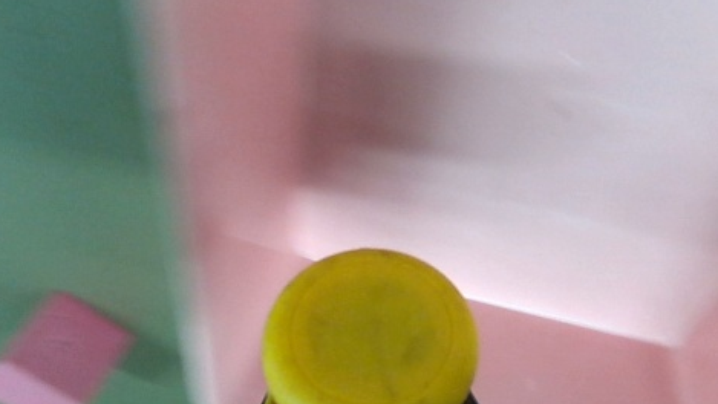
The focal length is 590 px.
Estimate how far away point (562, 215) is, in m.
0.291
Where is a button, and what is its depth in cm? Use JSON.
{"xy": [371, 349], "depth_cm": 10.4}
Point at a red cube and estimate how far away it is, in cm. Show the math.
Position in the image: (54, 357)
Endpoints: (16, 333), (96, 395)
Size in the image = √((96 − 16)² + (395 − 333)²) = 101 px
True size ≈ 6.7 cm
Distance = focal length × true size / size in the image = 590 × 6.7 / 101 = 39.1 cm
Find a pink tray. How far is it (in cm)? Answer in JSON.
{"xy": [562, 127], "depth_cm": 26.2}
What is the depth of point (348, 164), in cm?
29.9
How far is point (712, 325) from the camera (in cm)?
30.1
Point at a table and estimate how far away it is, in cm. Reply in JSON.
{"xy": [11, 97], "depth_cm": 31.1}
